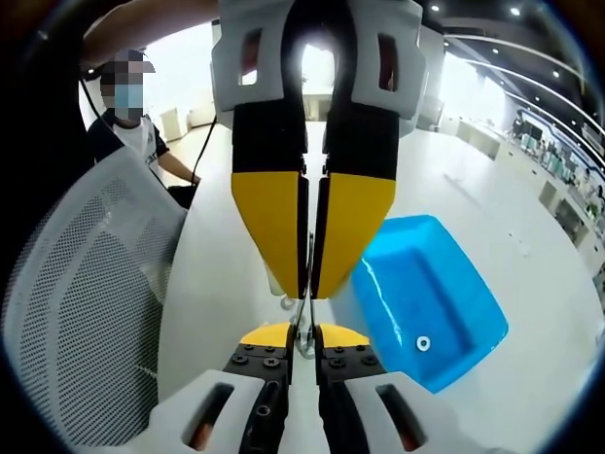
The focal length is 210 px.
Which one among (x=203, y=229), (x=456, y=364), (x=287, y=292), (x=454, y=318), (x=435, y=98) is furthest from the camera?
(x=435, y=98)

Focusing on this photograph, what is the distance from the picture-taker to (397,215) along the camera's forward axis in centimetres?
29.5

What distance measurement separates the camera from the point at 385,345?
134mm

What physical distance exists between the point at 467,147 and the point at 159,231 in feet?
3.86

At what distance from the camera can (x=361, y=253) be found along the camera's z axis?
6.6 cm

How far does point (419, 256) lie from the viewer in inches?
8.88

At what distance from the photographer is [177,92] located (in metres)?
2.85

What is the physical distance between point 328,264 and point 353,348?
0.04 m

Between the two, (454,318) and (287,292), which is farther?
(454,318)

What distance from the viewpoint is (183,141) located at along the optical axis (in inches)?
120.35

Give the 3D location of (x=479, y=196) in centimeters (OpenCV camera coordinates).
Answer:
(42.0, -7.6, 35.3)

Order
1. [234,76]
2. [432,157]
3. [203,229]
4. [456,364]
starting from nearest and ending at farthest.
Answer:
[234,76] → [456,364] → [203,229] → [432,157]

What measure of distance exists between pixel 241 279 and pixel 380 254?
0.524 ft

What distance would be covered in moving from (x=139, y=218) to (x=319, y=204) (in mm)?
267

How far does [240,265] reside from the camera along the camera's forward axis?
22.6 cm

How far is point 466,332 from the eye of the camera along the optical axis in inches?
5.61

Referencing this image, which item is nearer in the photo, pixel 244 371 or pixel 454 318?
pixel 244 371

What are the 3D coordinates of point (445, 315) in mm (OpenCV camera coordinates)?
(153, 94, 165)

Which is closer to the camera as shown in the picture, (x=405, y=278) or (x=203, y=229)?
(x=405, y=278)

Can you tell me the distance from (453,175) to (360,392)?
56.7cm

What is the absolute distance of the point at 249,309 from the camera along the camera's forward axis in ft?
0.61

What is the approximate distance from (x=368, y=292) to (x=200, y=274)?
18.2 centimetres

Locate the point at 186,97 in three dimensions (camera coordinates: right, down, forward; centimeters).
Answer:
(-232.2, -258.7, 301.4)
